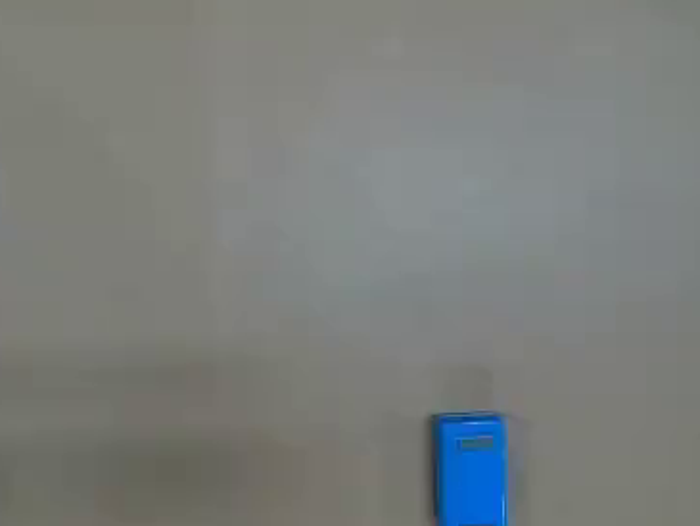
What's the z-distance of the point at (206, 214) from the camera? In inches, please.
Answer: Approximately 24.2 inches
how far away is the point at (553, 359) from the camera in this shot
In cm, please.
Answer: Approximately 63.2 centimeters
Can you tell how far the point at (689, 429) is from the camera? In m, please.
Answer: Approximately 0.639 meters
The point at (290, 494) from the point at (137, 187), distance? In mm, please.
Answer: Approximately 288 millimeters
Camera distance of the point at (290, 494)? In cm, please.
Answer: Approximately 61.8 centimeters
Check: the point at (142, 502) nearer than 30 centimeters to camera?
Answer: No
